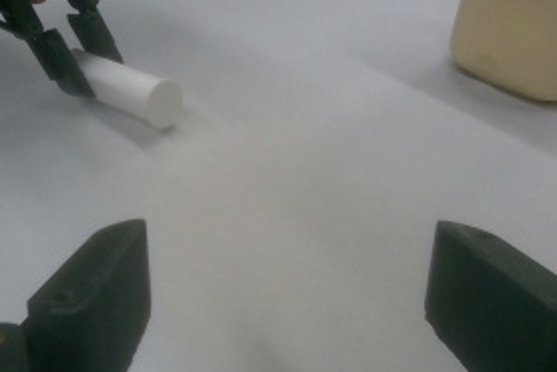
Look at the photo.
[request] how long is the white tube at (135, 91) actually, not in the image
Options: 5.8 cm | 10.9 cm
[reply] 5.8 cm
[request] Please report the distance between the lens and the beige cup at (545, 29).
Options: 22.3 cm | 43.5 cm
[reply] 22.3 cm
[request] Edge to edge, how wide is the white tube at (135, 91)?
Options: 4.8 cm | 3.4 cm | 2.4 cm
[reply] 2.4 cm
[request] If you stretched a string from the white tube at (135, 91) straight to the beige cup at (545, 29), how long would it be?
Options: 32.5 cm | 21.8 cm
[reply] 21.8 cm
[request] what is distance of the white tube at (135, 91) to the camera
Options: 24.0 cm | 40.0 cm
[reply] 24.0 cm
